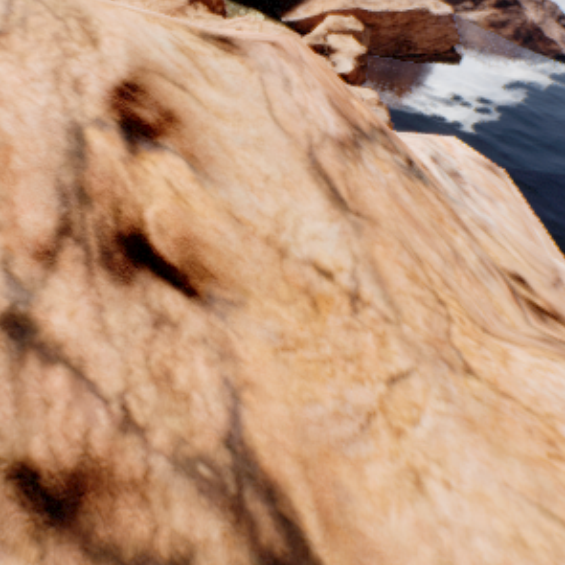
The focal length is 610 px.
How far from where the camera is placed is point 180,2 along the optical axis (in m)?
53.5

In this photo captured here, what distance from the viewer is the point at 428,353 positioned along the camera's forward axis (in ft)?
20.5

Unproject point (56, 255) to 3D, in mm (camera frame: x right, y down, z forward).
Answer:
(-1574, -177, 4129)

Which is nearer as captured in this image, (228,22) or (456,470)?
(456,470)

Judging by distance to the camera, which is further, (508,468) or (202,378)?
(508,468)

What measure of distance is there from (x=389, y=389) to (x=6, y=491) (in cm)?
321

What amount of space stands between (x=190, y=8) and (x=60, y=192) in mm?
56253

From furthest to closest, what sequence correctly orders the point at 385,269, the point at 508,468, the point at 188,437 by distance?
the point at 385,269 > the point at 508,468 > the point at 188,437

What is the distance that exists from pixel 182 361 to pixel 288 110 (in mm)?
4148

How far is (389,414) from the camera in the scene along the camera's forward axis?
5.23m

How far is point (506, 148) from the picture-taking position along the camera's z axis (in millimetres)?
70777

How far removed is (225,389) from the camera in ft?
14.1

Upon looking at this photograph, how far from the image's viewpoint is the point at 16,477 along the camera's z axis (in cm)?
315

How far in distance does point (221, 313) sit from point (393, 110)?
6826cm

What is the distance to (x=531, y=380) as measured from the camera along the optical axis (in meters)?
6.83

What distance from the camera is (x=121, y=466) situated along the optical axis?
345 centimetres

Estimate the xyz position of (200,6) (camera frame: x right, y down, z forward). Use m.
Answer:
(-7.72, -26.74, 55.53)

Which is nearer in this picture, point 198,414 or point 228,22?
point 198,414

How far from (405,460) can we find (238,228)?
216 centimetres

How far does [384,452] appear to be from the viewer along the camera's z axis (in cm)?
488

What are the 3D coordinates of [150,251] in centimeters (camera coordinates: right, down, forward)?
(-103, -24, 472)

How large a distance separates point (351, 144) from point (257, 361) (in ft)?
14.4

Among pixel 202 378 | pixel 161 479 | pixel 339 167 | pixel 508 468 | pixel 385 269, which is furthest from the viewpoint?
pixel 339 167
